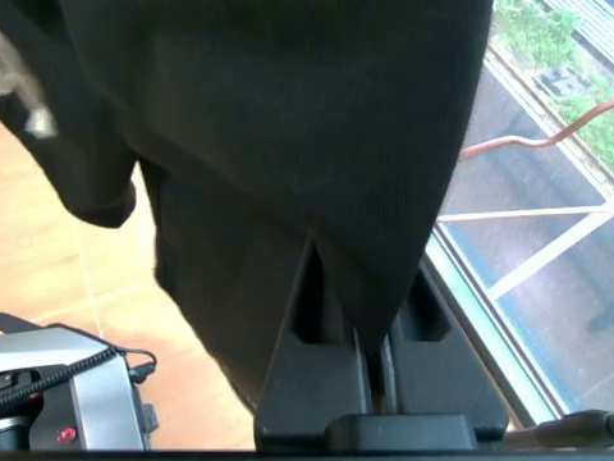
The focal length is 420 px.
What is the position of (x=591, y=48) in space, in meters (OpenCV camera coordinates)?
(0.546, -0.350, 0.762)

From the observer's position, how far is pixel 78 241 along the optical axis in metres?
1.242

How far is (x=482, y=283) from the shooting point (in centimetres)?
119.3

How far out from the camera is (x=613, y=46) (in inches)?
28.56

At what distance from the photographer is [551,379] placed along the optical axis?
3.527ft

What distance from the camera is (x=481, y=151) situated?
114.2cm

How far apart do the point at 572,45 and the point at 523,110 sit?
18.2 cm

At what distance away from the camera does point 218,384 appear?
105.6 centimetres

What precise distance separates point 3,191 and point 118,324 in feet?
1.945

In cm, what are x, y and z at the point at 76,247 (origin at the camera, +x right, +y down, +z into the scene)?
(-67.8, 5.1, 123.1)

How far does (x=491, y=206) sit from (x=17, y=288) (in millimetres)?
1349

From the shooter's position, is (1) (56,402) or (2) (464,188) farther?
(2) (464,188)

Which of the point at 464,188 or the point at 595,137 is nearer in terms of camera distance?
the point at 595,137

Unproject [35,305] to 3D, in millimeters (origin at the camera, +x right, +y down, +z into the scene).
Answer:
(-736, 203, 1135)

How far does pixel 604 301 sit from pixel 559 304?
0.429 ft

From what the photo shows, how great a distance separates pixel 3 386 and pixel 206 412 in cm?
42.9

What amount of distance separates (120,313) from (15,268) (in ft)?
1.092

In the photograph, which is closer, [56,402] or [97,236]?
[56,402]

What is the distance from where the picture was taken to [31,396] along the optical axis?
2.722 ft

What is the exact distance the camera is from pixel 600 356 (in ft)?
3.149

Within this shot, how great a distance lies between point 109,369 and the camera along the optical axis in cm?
86.3
